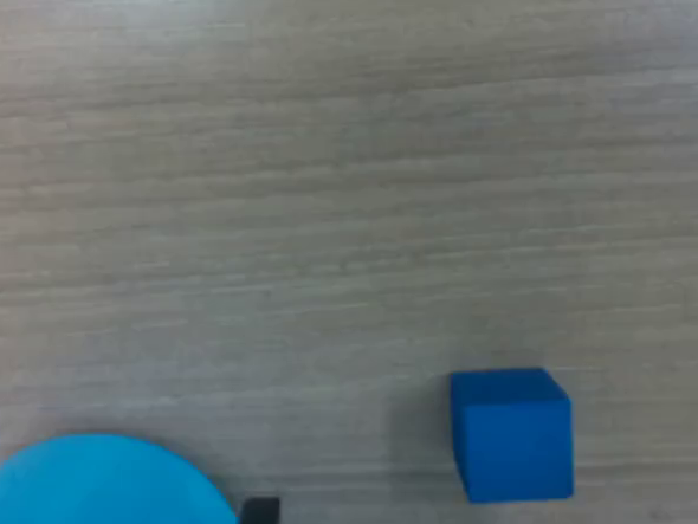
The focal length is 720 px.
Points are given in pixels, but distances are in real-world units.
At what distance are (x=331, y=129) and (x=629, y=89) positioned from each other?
0.074 meters

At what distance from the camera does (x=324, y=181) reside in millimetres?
187

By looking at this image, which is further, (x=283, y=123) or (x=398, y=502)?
(x=398, y=502)

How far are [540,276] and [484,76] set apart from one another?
0.176ft

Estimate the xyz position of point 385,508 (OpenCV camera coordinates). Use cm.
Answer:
(1.0, 7.0, 20.8)

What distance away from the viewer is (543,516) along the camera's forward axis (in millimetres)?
207

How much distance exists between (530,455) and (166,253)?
0.346 feet

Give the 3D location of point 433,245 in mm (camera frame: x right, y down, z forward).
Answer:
(22, -4, 191)

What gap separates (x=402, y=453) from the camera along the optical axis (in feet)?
0.669

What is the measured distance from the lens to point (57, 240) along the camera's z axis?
0.191m

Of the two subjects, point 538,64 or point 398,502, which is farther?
point 398,502

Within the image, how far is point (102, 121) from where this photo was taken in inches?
7.26

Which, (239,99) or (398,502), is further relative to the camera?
(398,502)

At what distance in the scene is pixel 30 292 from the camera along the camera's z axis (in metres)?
0.195

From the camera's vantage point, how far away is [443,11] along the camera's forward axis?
0.178 metres

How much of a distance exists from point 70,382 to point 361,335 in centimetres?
8.2

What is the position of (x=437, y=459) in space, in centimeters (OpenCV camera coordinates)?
(2.5, 5.6, 20.4)

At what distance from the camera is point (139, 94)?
18.3 cm

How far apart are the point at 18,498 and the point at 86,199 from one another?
2.93 inches

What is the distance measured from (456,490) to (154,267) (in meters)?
0.104

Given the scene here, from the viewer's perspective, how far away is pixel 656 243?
190 mm
